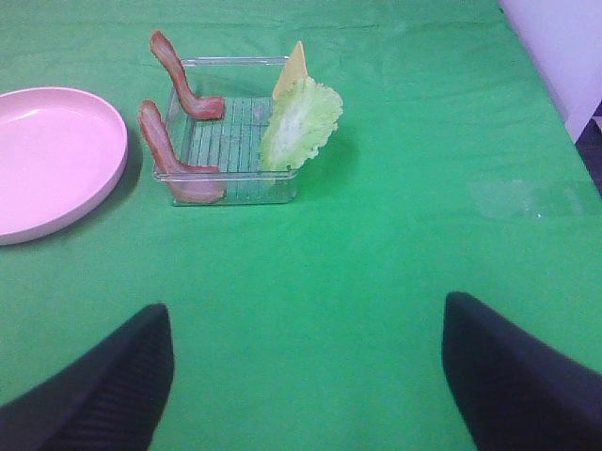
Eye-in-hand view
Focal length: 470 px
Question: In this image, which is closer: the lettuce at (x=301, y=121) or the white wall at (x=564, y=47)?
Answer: The lettuce

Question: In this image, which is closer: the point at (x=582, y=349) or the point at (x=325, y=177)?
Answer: The point at (x=582, y=349)

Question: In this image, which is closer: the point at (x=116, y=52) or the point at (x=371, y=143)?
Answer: The point at (x=371, y=143)

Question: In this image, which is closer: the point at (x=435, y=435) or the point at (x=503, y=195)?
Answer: The point at (x=435, y=435)

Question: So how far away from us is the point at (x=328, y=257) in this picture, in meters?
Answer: 0.417 m

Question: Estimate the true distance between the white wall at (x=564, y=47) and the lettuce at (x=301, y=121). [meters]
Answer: 0.362 m

